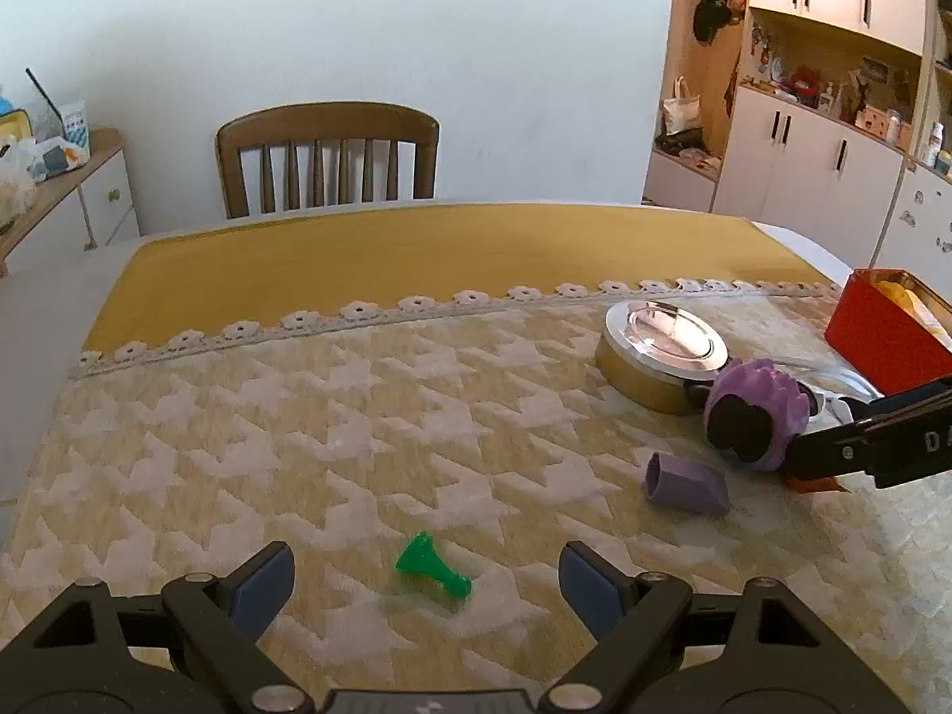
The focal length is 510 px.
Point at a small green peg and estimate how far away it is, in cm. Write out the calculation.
Pixel: (431, 564)
Edge pixels: (406, 545), (460, 600)
Apparent size = √((460 − 406)² + (600 − 545)²) = 77 px
Actual size ≈ 2.6 cm
Distance from the camera = focal length × actual size / apparent size = 510 × 2.6 / 77 = 17.2 cm
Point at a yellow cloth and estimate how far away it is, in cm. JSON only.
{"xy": [433, 255], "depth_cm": 34.8}
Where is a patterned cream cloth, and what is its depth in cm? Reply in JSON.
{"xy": [365, 451], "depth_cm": 21.0}
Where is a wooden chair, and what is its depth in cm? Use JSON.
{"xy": [329, 125], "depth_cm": 84.3}
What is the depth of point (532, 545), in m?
0.18
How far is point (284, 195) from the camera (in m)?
0.96
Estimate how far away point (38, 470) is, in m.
0.19
